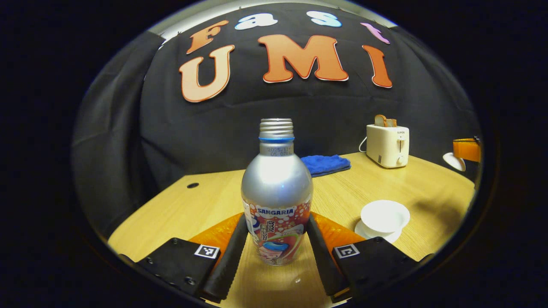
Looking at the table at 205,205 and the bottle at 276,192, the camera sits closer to the bottle.
